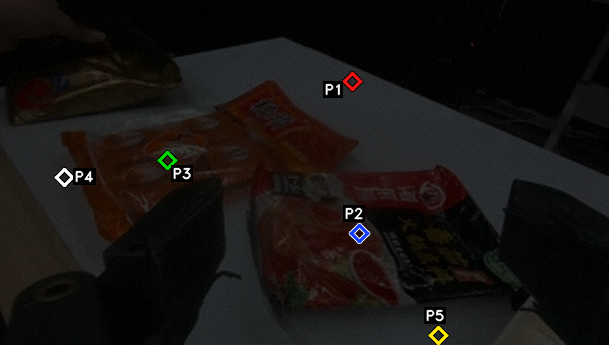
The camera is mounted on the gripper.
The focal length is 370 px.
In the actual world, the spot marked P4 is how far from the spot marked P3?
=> ~3.9 inches.
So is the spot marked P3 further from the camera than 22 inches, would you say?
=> No.
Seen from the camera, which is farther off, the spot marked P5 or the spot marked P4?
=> The spot marked P4.
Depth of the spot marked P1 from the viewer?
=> ~23.7 inches.
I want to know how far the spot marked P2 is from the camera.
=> ~11.4 inches.
